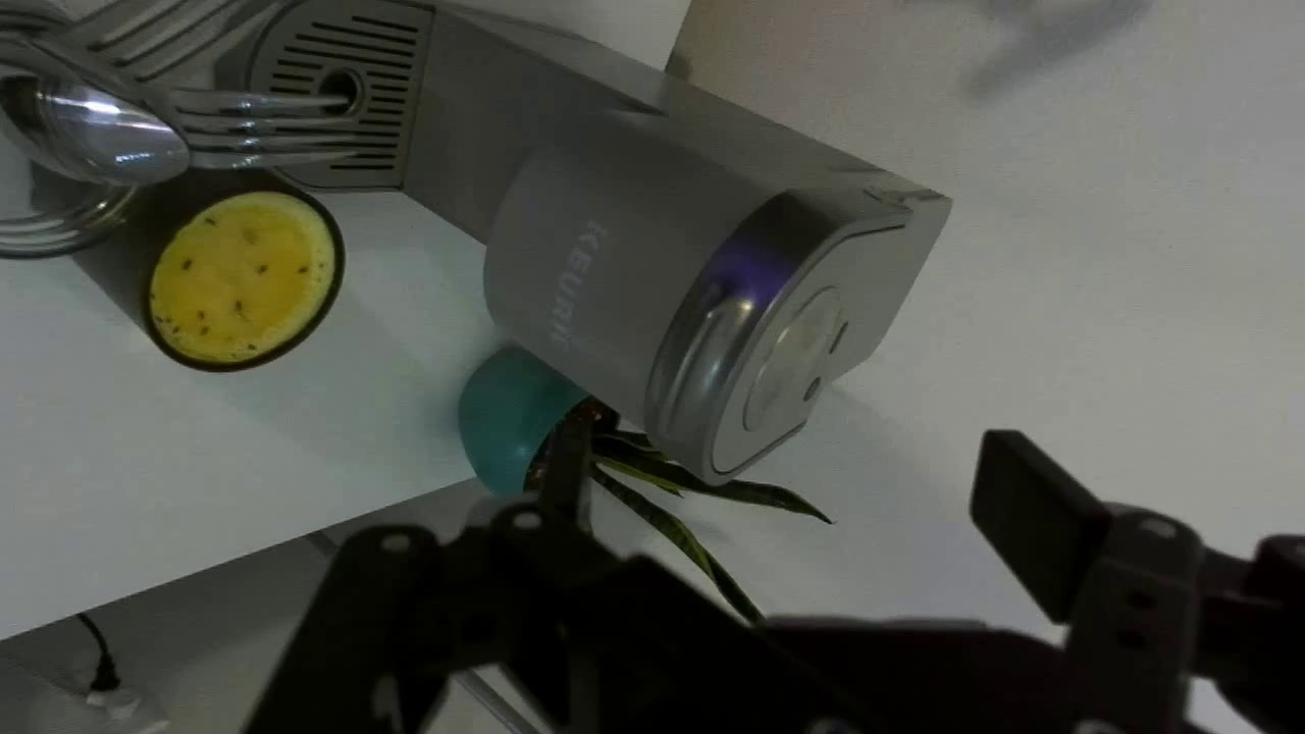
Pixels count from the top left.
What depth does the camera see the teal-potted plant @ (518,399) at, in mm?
The teal-potted plant @ (518,399) is at a depth of 643 mm.
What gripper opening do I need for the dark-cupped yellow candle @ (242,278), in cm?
Side to side, the width of the dark-cupped yellow candle @ (242,278) is about 8.2 cm.
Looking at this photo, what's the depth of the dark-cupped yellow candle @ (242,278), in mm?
Measured from the camera, the dark-cupped yellow candle @ (242,278) is 328 mm away.
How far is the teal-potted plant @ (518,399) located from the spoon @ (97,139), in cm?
From the teal-potted plant @ (518,399) to the spoon @ (97,139) it is 43.9 cm.
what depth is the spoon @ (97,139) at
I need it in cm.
The z-distance from the camera to the spoon @ (97,139) is 21.5 cm.
